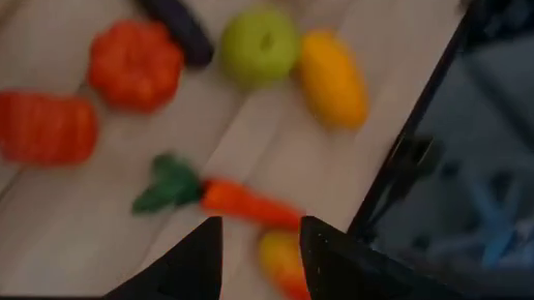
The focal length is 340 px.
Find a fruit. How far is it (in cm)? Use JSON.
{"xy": [260, 43], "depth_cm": 30.0}
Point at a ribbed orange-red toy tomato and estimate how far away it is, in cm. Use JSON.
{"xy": [136, 58], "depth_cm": 26.8}
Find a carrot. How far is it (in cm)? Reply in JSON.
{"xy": [230, 199], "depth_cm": 32.4}
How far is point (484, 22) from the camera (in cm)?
48.1
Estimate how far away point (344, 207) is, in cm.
41.5
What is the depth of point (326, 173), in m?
0.403
